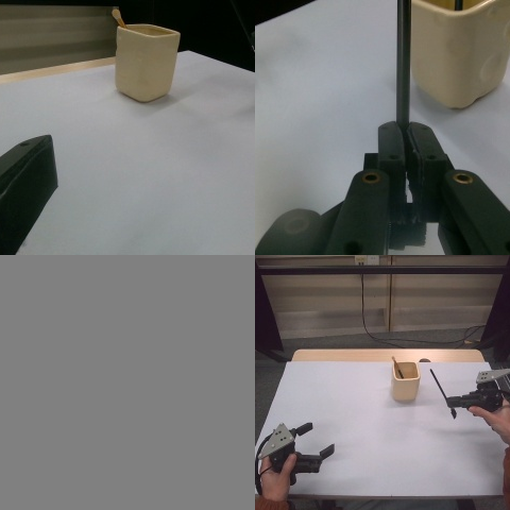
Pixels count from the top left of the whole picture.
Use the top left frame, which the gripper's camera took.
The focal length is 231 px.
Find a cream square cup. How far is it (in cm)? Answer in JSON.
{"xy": [146, 61], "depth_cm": 34.4}
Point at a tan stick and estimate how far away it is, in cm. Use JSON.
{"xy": [117, 17], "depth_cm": 35.1}
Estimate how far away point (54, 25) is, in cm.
147.6
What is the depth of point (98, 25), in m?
1.696
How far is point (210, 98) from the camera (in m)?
0.435
